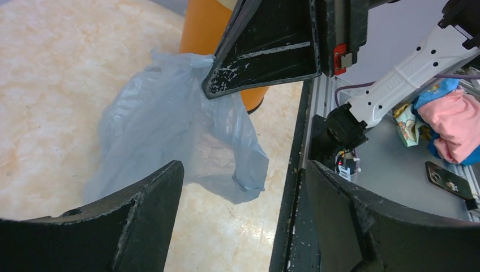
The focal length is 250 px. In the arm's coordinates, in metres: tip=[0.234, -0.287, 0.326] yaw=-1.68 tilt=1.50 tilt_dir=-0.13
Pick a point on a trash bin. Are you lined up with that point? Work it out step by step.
Trash bin: at (209, 12)
Where the gripper would land if it went straight down: (188, 256)
Offset right in the picture ≈ -0.034 m (measured in the arm's xy plane; from this camera angle, the point appears right of the landing spot)
Offset up in the picture ≈ 0.316 m
Picture right, in the arm's axes = (cos(yaw), sin(yaw)) = (cos(-1.68), sin(-1.68)) = (-0.109, -0.994)
Picture up, in the arm's axes = (-sin(yaw), cos(yaw)) = (0.994, -0.109)
Move = offset right × picture right + offset up × picture up = -0.034 × (-0.109, -0.994) + 0.316 × (0.994, -0.109) = (0.318, -0.001) m
New position = tip + move = (0.234, -0.287) + (0.318, -0.001) = (0.552, -0.288) m
Length of the move = √(0.318² + (-0.001)²) = 0.318 m
Lined up (within 0.02 m)? 0.318 ≥ 0.02, so no
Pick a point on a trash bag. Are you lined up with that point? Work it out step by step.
Trash bag: at (184, 132)
Where the gripper would land if it went straight down: (188, 256)
Offset right in the picture ≈ -0.039 m
Offset up in the picture ≈ 0.042 m
Picture right, in the arm's axes = (cos(yaw), sin(yaw)) = (cos(-1.68), sin(-1.68)) = (-0.109, -0.994)
Picture up, in the arm's axes = (-sin(yaw), cos(yaw)) = (0.994, -0.109)
Move = offset right × picture right + offset up × picture up = -0.039 × (-0.109, -0.994) + 0.042 × (0.994, -0.109) = (0.046, 0.034) m
New position = tip + move = (0.234, -0.287) + (0.046, 0.034) = (0.280, -0.253) m
Length of the move = √(0.046² + 0.034²) = 0.057 m
Lined up (within 0.02 m)? 0.057 ≥ 0.02, so no
